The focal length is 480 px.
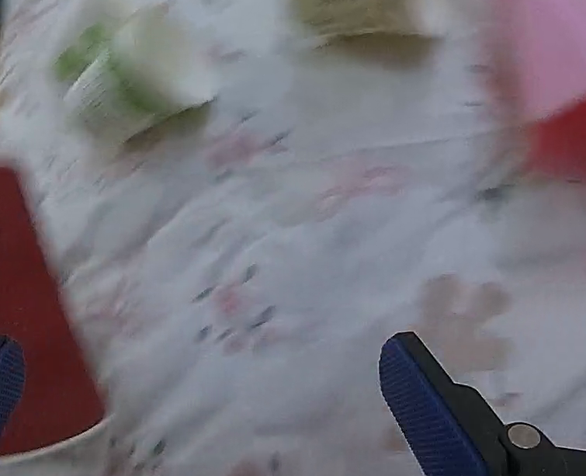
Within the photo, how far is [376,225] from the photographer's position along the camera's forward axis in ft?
0.751

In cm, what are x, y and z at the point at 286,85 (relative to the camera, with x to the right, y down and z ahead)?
(-0.2, -8.9, 27.1)

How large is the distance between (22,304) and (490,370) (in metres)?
0.190

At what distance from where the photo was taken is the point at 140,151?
1.023 feet

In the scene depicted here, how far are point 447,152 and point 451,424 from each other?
16.2 centimetres

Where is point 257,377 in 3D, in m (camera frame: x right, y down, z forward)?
(-0.016, 0.071, 0.236)

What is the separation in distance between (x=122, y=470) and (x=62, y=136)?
27.0 centimetres

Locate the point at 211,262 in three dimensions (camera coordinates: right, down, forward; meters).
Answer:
(-0.046, 0.014, 0.267)

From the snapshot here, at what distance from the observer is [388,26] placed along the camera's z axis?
0.717 feet

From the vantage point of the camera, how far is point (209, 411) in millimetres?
240

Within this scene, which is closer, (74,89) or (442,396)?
(442,396)

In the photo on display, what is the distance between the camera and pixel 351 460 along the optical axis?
199 millimetres

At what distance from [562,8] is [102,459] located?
1.098 ft

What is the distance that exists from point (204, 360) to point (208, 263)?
5.5cm

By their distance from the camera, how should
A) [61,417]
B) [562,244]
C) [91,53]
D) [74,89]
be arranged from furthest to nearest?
1. [91,53]
2. [74,89]
3. [562,244]
4. [61,417]

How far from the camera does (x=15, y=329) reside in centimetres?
15.3

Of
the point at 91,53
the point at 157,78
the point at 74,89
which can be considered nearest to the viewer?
the point at 157,78

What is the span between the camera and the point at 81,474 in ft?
0.858

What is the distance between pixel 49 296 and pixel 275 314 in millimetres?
115

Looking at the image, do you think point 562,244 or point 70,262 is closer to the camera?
point 562,244

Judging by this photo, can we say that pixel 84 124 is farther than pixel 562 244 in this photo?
Yes

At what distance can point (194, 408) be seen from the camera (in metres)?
0.244

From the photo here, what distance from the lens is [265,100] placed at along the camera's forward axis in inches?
10.84
